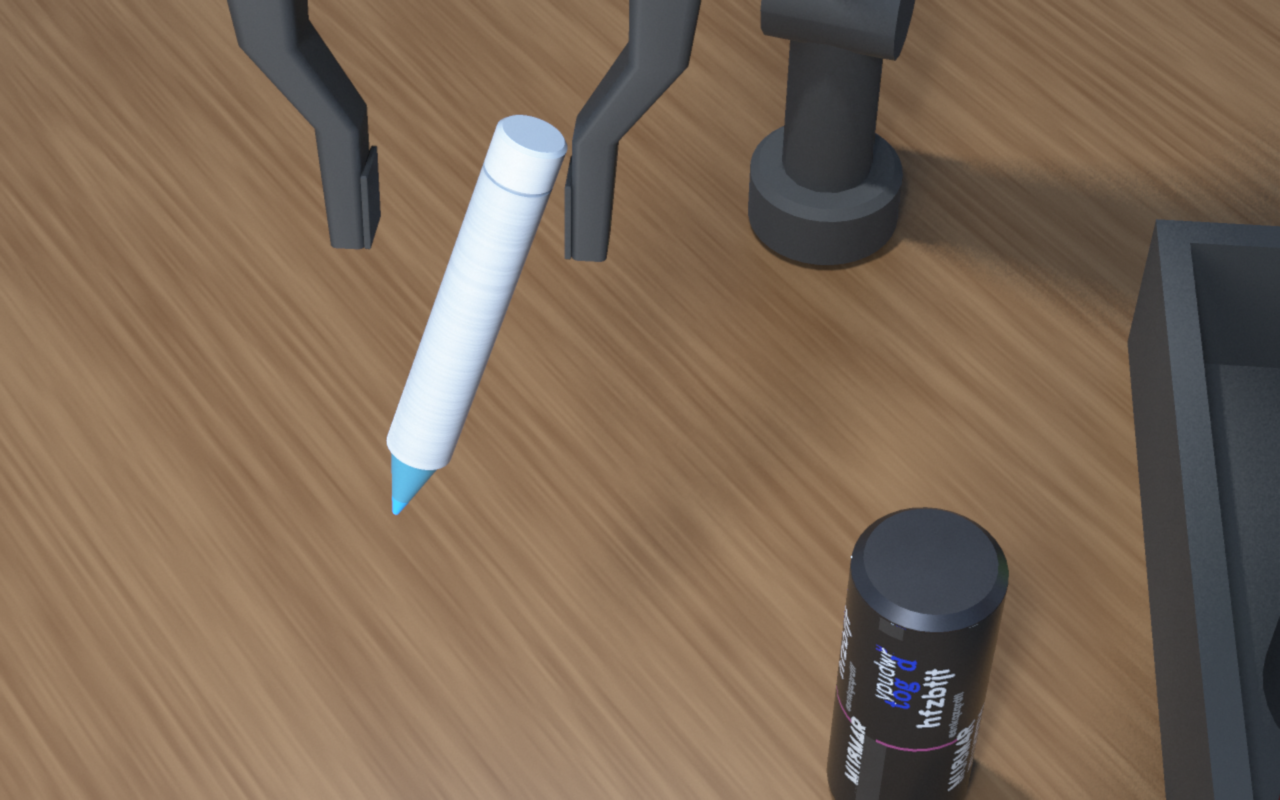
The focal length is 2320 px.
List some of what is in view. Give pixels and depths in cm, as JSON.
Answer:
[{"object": "can", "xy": [915, 656], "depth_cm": 77.2}]

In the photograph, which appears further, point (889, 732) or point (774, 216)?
point (774, 216)

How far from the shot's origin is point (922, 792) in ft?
2.736

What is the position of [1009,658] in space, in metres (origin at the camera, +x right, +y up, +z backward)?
(0.145, -0.102, -0.913)

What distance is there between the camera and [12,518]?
959 mm

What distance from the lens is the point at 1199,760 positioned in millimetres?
812

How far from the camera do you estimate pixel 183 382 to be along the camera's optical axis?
1.010 metres

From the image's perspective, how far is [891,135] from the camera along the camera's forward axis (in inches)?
44.08

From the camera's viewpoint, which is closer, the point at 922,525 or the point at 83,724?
the point at 922,525

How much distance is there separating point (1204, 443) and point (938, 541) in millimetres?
161

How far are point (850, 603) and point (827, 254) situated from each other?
0.975ft

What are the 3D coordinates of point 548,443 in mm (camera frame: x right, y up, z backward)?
(-39, -19, -987)

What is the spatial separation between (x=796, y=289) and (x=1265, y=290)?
205mm

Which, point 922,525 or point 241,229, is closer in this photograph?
point 922,525

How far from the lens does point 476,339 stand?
0.535 meters

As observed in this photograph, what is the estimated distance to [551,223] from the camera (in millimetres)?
1078

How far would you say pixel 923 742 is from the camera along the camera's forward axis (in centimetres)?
80.9

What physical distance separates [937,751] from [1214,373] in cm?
28.0
